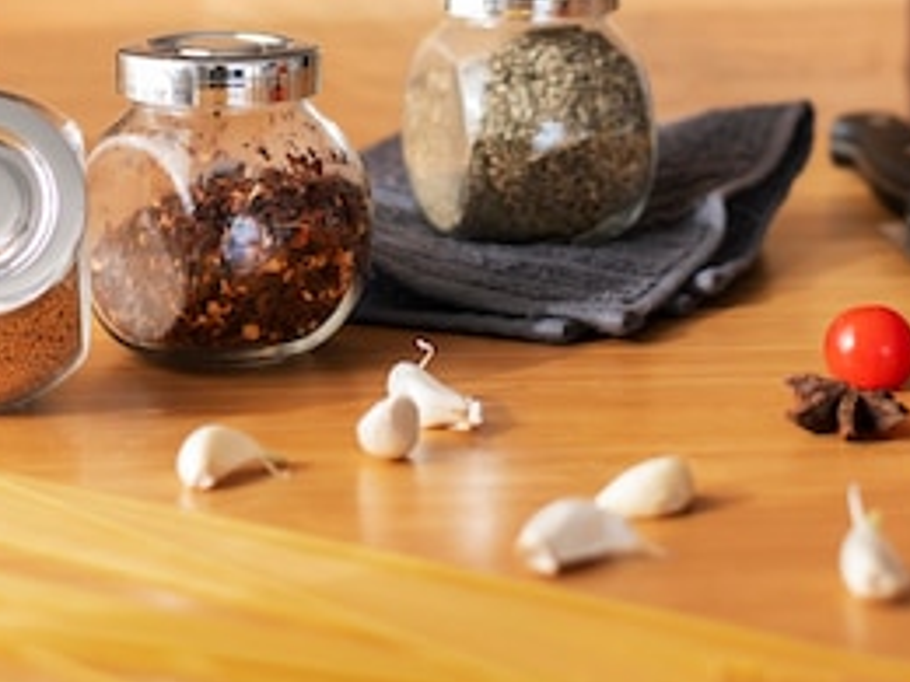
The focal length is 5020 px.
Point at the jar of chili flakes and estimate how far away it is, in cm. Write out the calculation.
Position in the image: (225, 204)
Edge pixels: (218, 33), (232, 365)
Apparent size = √((232 − 218)² + (365 − 33)²) = 332 px
Real size ≈ 9.1 cm
Depth = focal length × real size / apparent size = 5020 × 9.1 / 332 = 137.6 cm
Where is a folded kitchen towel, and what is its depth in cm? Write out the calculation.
Position in the image: (596, 278)
Edge pixels: (358, 306), (806, 159)
Apparent size = √((806 − 358)² + (306 − 159)²) = 472 px
Real size ≈ 13.7 cm
Depth = focal length × real size / apparent size = 5020 × 13.7 / 472 = 145.7 cm
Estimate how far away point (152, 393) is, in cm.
136.5
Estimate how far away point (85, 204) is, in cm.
135.2
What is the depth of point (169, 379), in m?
1.379
